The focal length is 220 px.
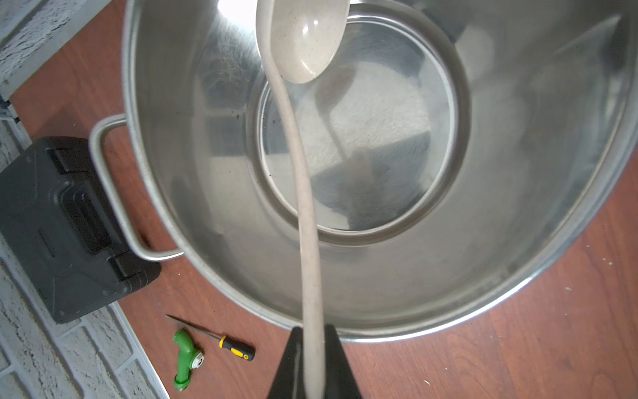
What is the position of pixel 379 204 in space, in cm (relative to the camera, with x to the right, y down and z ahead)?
(8.1, 0.0, 27.7)

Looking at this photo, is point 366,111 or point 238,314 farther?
point 238,314

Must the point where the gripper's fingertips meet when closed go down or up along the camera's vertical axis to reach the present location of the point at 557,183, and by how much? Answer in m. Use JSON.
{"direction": "up", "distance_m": 0.062}

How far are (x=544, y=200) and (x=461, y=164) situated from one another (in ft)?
0.392

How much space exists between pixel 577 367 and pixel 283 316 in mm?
388

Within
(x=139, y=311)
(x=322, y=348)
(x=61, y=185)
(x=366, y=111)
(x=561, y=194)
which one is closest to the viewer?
(x=322, y=348)

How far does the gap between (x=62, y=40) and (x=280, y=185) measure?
390 millimetres

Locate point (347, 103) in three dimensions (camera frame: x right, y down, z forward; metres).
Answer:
(0.038, -0.111, 0.262)

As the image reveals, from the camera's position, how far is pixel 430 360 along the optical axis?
31.3 cm

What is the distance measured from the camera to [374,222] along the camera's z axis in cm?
28.2

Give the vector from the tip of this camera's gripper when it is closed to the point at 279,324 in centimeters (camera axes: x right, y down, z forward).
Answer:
(-2.4, 2.5, 5.6)

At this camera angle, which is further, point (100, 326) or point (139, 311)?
point (100, 326)

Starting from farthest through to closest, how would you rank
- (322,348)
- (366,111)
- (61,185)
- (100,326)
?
(100,326), (61,185), (366,111), (322,348)

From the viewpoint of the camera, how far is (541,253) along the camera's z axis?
0.111 meters

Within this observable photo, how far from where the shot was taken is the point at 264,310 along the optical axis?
154 mm

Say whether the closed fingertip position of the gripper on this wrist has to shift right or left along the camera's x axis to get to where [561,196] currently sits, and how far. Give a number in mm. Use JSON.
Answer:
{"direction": "right", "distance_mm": 130}

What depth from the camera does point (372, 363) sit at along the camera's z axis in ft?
1.089

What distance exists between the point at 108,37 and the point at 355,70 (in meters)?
0.358

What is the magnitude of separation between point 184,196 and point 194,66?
0.094 metres

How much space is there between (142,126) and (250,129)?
129 millimetres

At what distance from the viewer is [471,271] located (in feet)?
0.470

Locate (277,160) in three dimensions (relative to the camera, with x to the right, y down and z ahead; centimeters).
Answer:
(-4.8, -5.4, 29.2)

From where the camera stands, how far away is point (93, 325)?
42.7 centimetres

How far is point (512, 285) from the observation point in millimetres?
116

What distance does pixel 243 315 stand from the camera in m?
0.361

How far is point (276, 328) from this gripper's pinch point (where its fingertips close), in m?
0.296

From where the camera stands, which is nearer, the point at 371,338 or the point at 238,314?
the point at 371,338
